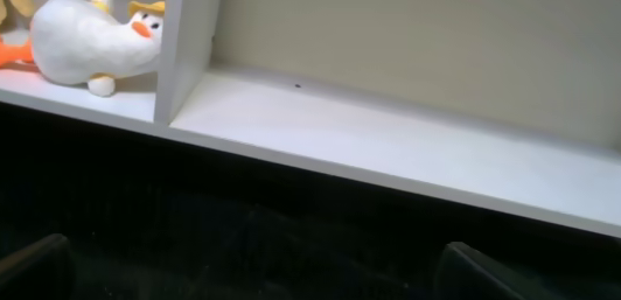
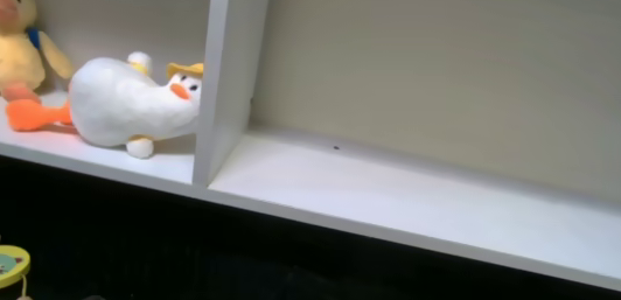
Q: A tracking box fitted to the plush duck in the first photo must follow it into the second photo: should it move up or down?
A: down
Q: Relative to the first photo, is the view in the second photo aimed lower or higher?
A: higher
